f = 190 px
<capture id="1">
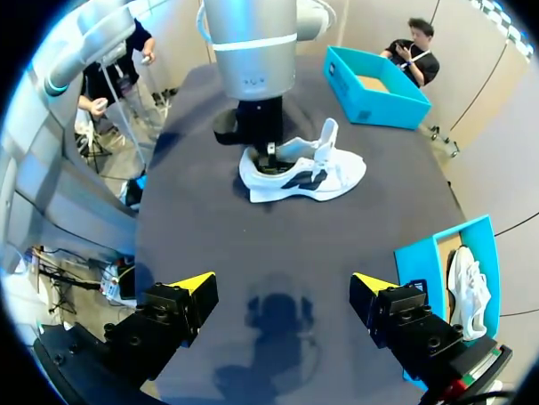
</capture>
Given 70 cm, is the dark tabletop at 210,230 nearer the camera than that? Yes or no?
Yes.
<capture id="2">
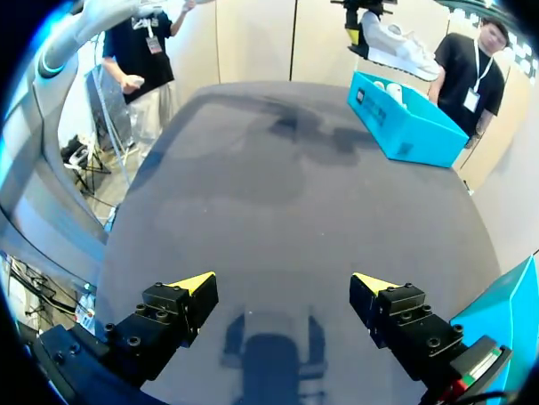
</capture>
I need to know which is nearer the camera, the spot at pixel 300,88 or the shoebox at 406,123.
The shoebox at 406,123.
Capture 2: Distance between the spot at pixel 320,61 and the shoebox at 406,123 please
140.6 cm.
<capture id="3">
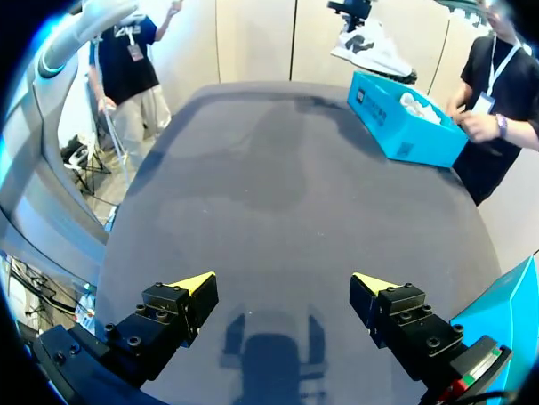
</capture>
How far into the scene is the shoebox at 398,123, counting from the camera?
33.8 cm.
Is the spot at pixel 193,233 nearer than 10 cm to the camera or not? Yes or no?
No.
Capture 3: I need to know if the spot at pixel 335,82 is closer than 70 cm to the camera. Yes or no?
No.
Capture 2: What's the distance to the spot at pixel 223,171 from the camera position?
37.2 cm.
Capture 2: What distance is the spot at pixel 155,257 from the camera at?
26.1 cm.
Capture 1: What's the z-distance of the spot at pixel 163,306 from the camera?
6.5 cm.
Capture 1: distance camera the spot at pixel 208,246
39.0 cm.
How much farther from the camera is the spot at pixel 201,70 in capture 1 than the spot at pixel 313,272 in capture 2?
48.7 cm.
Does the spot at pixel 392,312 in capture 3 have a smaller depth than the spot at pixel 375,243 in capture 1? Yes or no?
Yes.
